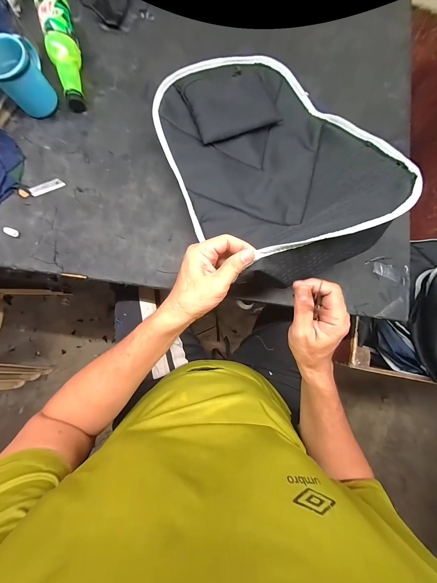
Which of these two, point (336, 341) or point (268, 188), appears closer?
point (336, 341)

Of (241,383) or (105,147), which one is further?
(105,147)

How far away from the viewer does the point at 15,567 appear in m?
0.142

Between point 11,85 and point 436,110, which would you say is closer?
point 11,85

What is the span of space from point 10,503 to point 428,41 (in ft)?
5.318

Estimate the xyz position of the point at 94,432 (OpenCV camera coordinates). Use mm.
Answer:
(-179, 204, 320)

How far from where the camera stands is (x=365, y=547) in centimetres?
18.0

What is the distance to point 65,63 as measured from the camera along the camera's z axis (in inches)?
16.11

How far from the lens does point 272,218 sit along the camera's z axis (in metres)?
0.367

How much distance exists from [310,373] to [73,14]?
2.737 feet

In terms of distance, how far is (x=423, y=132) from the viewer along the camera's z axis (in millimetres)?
1164

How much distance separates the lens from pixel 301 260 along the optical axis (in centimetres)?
31.2

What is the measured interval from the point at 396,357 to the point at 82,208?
82.4 centimetres

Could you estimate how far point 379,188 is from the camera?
0.971ft

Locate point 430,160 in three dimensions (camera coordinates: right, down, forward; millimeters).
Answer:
(1099, -682, 1148)

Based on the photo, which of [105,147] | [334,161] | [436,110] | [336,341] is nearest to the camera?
[336,341]

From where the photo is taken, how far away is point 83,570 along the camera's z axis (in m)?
0.144

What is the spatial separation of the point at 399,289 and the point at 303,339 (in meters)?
0.289

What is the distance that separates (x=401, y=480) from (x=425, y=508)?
138mm

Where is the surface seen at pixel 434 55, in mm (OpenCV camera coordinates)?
(871, -949, 890)

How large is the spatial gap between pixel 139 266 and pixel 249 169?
0.860 feet

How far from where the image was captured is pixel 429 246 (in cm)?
59.8

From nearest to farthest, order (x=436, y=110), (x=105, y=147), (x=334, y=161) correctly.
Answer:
(x=334, y=161) → (x=105, y=147) → (x=436, y=110)
